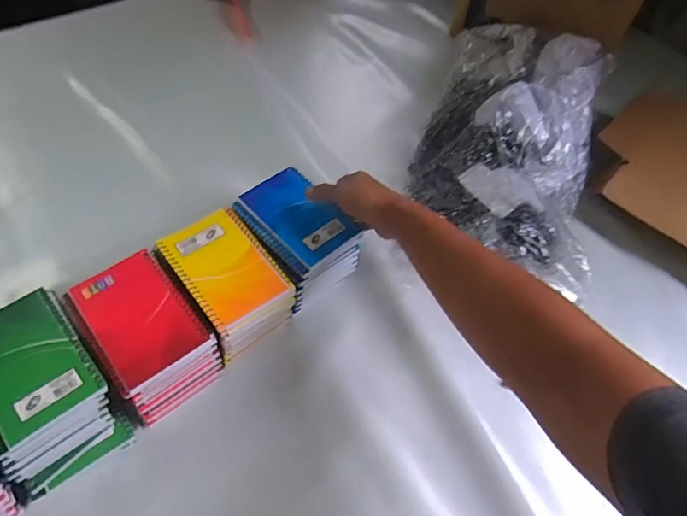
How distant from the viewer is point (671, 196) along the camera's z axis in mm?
647

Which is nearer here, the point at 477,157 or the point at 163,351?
the point at 163,351

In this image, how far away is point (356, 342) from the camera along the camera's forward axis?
1.733 feet

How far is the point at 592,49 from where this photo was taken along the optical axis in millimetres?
713

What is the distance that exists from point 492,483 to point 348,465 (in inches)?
5.40

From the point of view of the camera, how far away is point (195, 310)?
0.456 metres

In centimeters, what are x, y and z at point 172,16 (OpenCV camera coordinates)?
(-33.1, -46.6, 92.2)

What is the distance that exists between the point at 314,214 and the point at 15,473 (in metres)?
0.371

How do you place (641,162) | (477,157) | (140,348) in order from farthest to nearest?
(641,162) > (477,157) > (140,348)

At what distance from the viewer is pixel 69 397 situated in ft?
1.332

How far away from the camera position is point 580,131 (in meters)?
0.636

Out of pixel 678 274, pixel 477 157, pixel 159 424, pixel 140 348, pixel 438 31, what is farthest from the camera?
pixel 438 31

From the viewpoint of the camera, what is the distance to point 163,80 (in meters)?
0.822

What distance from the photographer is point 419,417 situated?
1.589 feet

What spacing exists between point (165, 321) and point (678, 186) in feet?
2.174

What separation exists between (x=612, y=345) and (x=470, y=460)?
0.690ft

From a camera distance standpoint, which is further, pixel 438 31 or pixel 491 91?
pixel 438 31

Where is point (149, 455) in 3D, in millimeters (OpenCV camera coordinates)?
(-185, 189, 456)

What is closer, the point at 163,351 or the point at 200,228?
the point at 163,351

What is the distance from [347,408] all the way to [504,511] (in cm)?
17.3

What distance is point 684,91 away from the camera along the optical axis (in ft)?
2.619

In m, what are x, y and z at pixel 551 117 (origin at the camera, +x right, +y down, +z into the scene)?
(0.269, -0.182, 0.618)

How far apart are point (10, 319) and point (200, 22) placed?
67.9 centimetres
